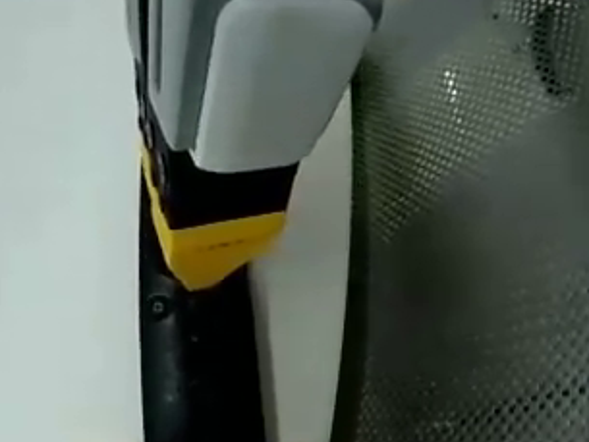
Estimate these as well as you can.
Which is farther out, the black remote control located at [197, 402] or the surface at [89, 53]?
The surface at [89, 53].

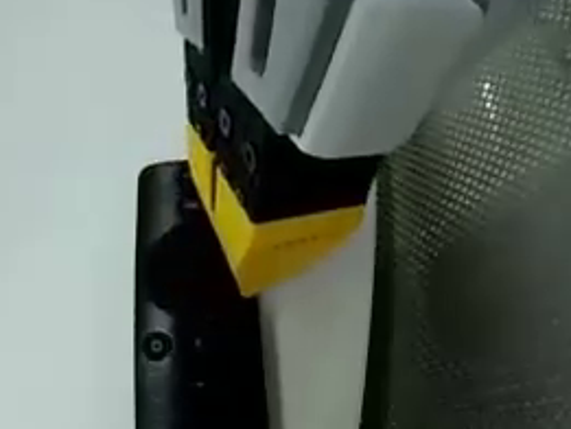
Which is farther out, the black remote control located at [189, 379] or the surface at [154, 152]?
The surface at [154, 152].

